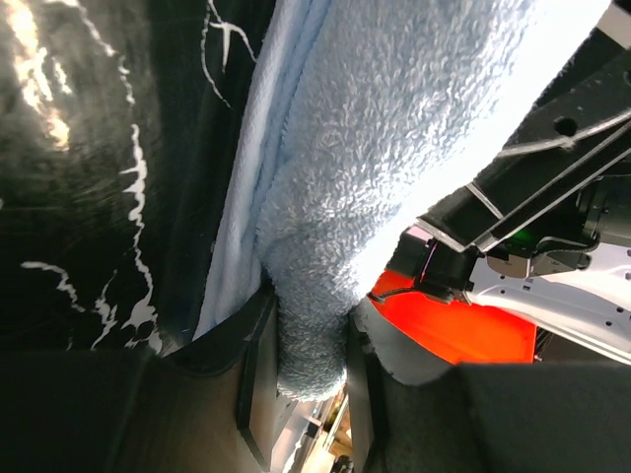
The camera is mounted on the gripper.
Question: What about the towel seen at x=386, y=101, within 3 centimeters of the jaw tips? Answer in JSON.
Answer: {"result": false}

